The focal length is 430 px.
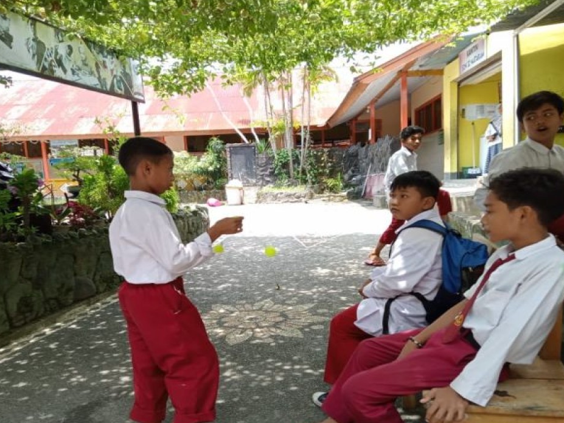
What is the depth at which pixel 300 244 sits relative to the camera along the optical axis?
7061mm

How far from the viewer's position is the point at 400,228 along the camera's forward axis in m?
2.33

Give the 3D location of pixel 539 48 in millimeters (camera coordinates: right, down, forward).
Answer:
(3797, -2392, 6466)

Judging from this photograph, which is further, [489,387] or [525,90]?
[525,90]

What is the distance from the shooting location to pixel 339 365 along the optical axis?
2410 millimetres

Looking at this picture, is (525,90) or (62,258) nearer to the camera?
(62,258)

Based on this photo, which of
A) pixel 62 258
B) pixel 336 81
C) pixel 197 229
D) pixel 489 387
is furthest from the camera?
pixel 336 81

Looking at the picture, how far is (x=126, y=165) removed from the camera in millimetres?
2112

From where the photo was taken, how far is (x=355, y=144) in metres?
17.1

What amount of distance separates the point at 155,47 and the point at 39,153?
13.9 meters

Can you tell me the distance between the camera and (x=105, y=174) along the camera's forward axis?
219 inches

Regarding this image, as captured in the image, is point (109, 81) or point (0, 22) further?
point (109, 81)

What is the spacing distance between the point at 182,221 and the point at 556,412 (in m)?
5.79

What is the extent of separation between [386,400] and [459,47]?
9.69 metres

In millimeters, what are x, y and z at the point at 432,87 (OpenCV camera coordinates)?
(4734, -3893, 13777)

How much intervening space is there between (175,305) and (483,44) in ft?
27.9

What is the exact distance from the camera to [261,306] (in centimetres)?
415

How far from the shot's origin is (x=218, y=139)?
688 inches

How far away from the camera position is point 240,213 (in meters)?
12.4

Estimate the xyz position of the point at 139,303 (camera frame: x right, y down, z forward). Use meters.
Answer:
(-0.67, 0.43, 2.00)

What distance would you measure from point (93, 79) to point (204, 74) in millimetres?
2025

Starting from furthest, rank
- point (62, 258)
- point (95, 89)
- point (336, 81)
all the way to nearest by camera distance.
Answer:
point (336, 81) > point (95, 89) > point (62, 258)

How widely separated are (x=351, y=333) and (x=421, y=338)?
0.54 metres
